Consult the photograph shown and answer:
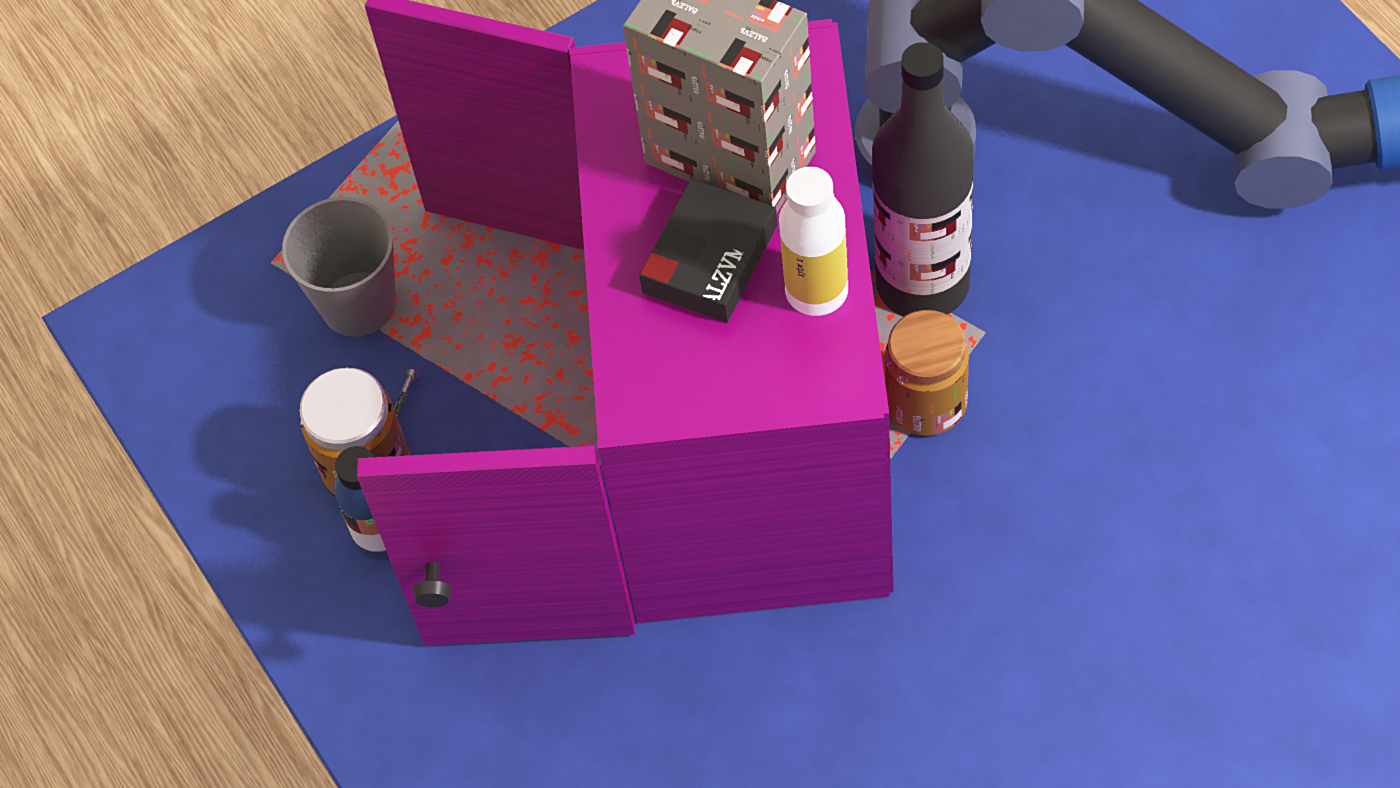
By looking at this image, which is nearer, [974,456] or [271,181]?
[974,456]

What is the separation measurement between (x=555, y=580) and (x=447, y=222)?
411 mm

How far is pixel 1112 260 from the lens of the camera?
2188mm

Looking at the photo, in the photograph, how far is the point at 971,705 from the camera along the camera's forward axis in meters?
2.01

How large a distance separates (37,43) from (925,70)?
1.90 metres

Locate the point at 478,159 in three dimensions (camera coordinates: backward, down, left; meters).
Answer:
(-2.151, -0.186, 0.176)

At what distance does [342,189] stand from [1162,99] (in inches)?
26.91

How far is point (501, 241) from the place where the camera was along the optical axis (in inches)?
88.09

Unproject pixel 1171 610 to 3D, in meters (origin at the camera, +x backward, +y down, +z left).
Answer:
(-2.036, 0.163, -0.354)

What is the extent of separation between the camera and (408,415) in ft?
7.11

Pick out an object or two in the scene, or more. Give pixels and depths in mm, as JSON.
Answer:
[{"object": "bottle", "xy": [922, 194], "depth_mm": 2011}, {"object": "jar", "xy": [348, 419], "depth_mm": 2045}]

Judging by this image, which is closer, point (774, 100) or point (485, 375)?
point (774, 100)

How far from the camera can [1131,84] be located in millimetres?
2086

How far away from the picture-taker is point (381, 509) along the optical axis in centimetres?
186.1

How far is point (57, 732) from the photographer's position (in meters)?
3.04

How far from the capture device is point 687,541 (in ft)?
6.39

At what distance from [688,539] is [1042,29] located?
1.535 ft

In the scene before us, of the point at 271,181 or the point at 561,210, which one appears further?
the point at 271,181
